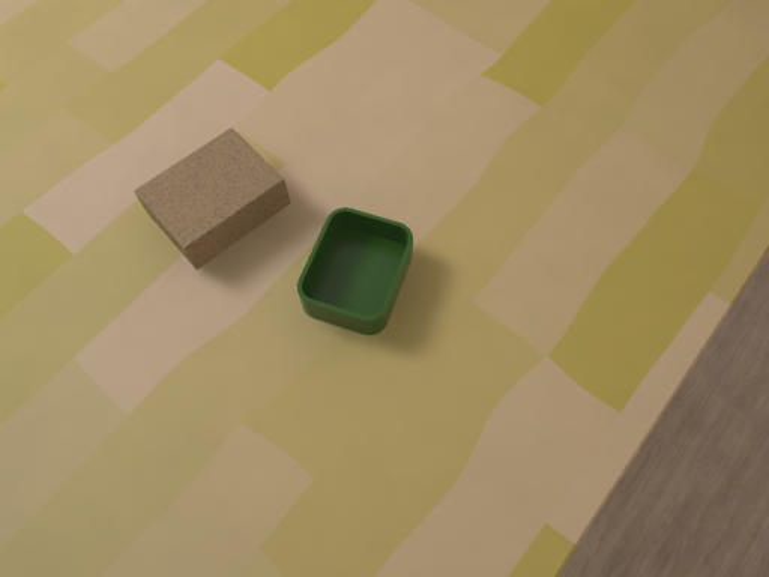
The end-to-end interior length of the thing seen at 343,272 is 68 mm.
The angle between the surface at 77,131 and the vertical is 90 deg.
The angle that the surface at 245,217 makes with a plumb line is 1 deg.
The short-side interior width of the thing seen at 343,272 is 54 mm.
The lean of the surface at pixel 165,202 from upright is 90 deg.
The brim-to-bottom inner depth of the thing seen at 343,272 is 21 mm.
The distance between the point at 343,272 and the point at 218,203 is 95 mm.
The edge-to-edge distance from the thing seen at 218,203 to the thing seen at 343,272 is 40 mm.
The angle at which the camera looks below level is 64 deg.
